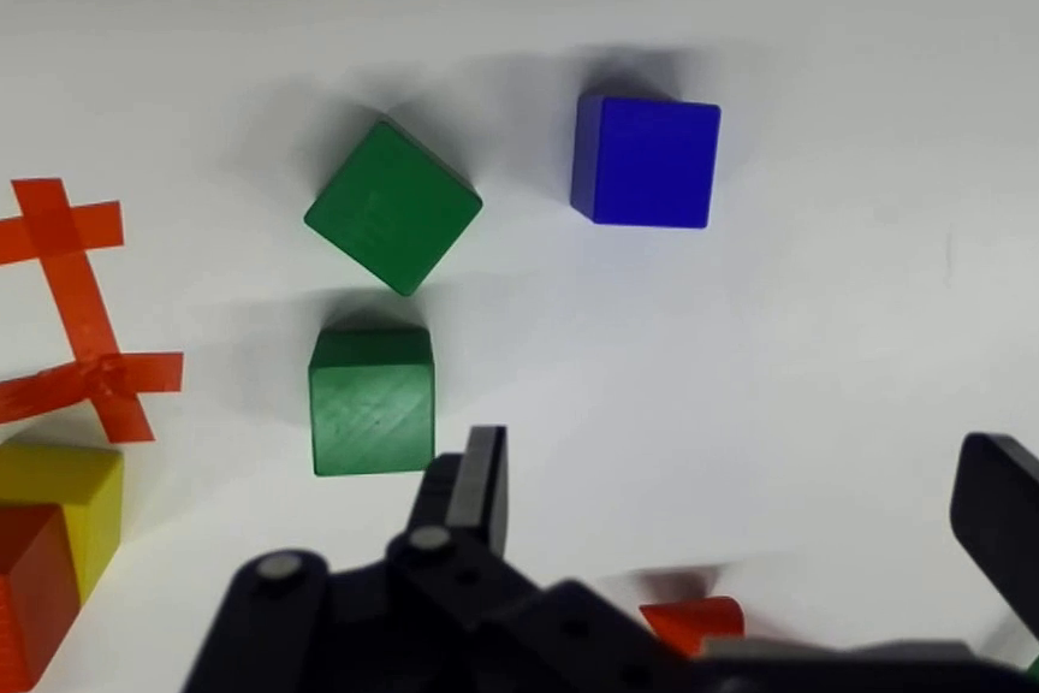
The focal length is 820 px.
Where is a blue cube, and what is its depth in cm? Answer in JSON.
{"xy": [653, 161], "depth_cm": 32.9}
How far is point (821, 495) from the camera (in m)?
0.46
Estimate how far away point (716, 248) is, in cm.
39.9
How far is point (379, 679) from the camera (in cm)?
11.2
